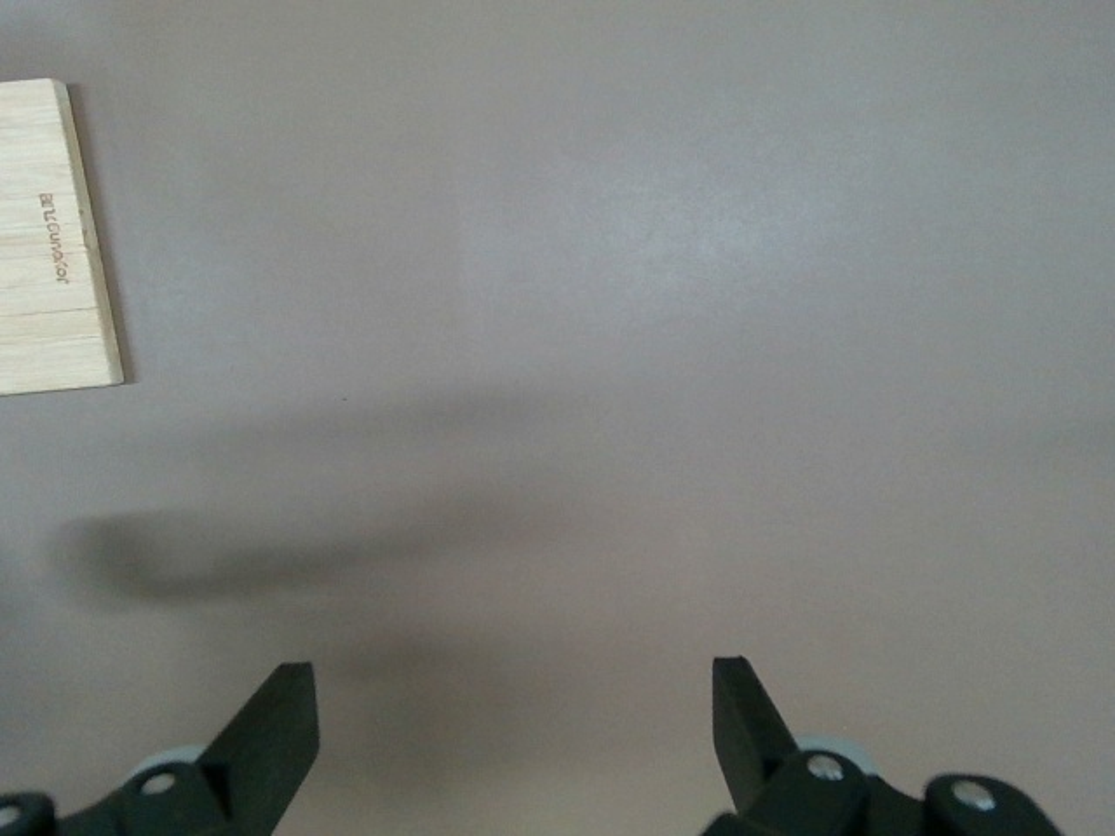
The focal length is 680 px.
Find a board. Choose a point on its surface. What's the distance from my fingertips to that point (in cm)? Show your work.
Where the fingertips would meet: at (517, 666), depth ≈ 16.4 cm
Board: at (56, 314), depth ≈ 53.2 cm
Forward = object depth - fingertip depth = 53.2 - 16.4 = 36.8 cm
Right of the fingertips ≈ -39.2 cm
Down from the fingertips ≈ -14.5 cm
Distance = √(forward² + right² + down²) = √(36.8² + (-39.2)² + (-14.5)²) = 55.7 cm
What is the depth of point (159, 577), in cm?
59.9
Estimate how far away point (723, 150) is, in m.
0.526
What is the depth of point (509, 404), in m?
0.566
